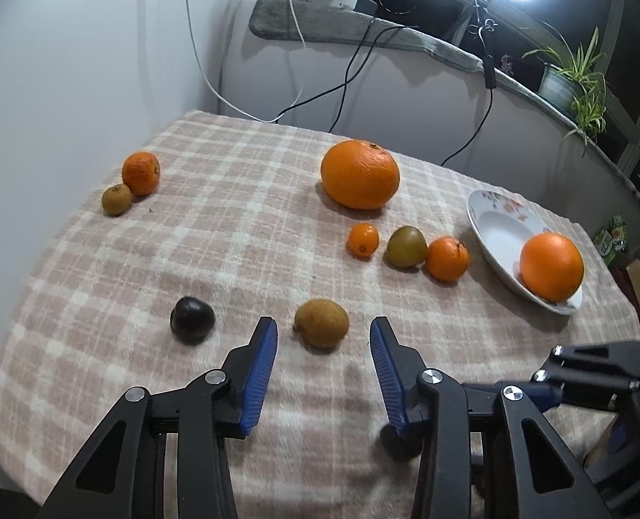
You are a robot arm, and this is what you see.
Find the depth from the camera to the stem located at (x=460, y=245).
Approx. 8.1 inches.

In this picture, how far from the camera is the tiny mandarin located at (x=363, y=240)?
Approx. 8.2 inches.

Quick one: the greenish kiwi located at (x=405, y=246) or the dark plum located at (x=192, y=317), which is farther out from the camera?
The greenish kiwi.

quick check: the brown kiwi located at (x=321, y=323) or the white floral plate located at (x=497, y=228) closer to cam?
The brown kiwi.

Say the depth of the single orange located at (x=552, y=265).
Approx. 7.3 inches.

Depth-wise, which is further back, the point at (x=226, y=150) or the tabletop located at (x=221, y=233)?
The point at (x=226, y=150).

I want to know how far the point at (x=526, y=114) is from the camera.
Approx. 16.4 inches.

